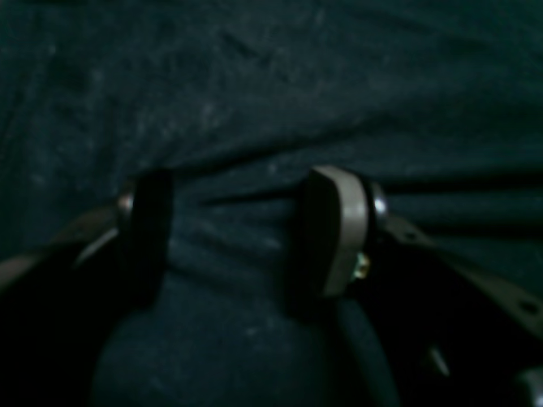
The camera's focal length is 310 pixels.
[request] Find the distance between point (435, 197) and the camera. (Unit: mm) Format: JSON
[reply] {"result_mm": 117}
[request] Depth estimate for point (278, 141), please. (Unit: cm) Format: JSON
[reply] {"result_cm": 11.2}
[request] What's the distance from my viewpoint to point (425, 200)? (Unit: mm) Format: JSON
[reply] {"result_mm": 116}
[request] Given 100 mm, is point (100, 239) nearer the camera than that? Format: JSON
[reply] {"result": true}
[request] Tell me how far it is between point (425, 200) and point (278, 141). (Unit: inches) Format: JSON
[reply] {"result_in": 2.3}
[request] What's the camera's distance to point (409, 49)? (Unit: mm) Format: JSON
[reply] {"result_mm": 142}
